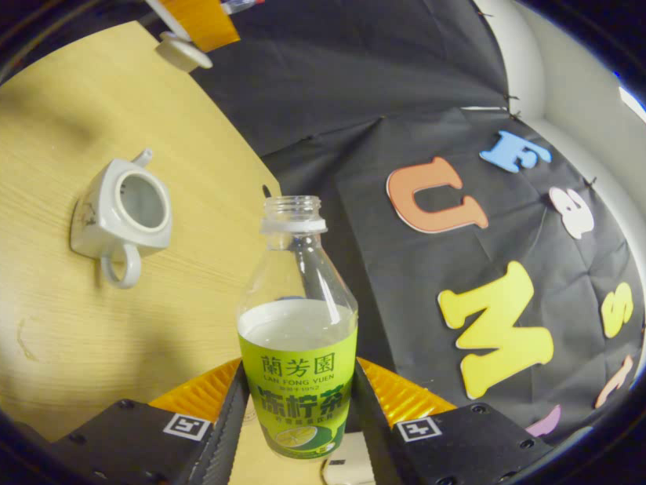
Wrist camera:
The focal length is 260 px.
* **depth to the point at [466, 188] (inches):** 27.0
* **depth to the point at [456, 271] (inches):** 25.0
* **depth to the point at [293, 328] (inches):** 3.8
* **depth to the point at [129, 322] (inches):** 5.0
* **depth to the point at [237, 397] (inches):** 3.5
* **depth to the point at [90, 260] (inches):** 4.3
